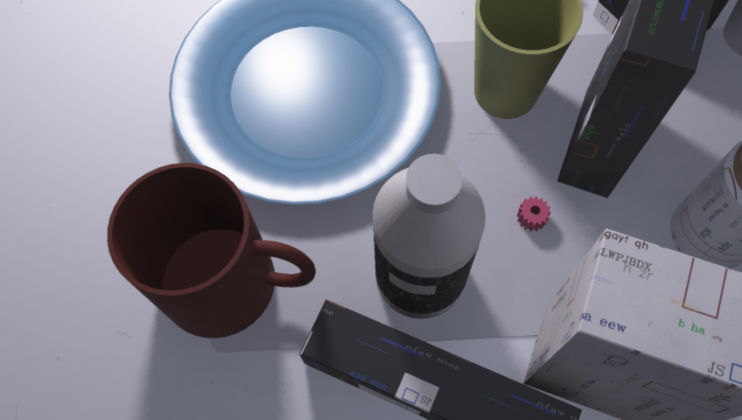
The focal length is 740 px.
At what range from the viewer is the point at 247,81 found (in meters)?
0.614

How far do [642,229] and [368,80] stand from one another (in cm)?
24.7

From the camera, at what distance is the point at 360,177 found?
1.852 feet

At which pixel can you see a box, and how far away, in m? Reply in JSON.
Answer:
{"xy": [419, 373], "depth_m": 0.487}

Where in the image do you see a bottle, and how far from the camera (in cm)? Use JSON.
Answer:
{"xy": [426, 236], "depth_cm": 41.5}

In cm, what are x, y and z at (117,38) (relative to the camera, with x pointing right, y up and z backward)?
(-22.0, 14.9, -64.0)

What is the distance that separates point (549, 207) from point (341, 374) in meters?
0.200

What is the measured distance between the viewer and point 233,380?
1.723ft

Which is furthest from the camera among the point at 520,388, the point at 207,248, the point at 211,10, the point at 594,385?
the point at 211,10

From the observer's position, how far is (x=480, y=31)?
1.674 ft

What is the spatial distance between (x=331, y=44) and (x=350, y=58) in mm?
22

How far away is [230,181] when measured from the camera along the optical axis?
458 millimetres

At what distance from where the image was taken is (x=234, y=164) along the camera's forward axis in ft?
1.881

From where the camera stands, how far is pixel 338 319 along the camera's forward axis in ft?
1.647

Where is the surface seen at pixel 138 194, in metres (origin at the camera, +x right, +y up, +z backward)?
(-0.147, 0.010, -0.467)

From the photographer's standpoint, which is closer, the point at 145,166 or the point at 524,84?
the point at 524,84

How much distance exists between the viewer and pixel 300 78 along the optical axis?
614 millimetres

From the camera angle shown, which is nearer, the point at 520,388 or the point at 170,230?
the point at 520,388

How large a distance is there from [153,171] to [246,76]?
18.0 centimetres
